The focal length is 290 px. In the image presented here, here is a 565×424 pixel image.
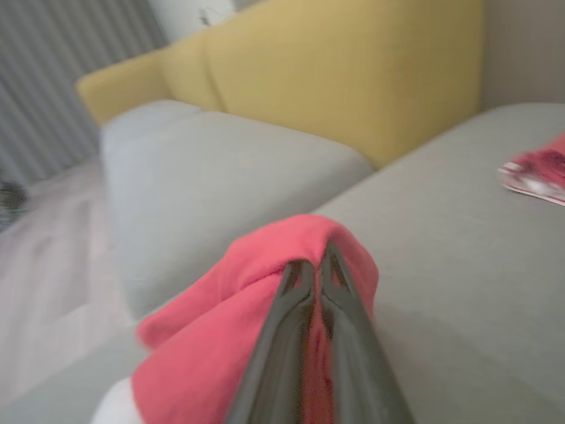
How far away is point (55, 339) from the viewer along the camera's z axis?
3.209ft

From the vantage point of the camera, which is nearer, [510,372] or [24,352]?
[510,372]

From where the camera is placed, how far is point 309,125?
879 mm

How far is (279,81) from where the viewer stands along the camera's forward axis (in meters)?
0.906

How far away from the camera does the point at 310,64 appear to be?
736 mm

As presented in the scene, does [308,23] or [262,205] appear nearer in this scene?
[262,205]

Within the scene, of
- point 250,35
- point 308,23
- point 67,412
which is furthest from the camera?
point 250,35

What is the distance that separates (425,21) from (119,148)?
48.63 inches

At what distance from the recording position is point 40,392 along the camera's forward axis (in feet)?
1.069

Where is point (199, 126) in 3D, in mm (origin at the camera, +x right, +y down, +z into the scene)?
(-312, -327, 1170)

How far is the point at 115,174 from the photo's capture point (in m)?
1.038

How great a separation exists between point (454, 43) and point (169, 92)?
2.334 meters

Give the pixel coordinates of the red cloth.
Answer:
(232, 331)

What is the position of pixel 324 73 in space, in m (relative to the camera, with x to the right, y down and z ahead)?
(0.103, -0.333, 0.707)

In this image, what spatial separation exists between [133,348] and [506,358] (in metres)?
0.358

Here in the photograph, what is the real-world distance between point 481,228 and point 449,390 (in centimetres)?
18.0

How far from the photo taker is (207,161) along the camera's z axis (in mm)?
774

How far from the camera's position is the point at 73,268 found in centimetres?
133.7
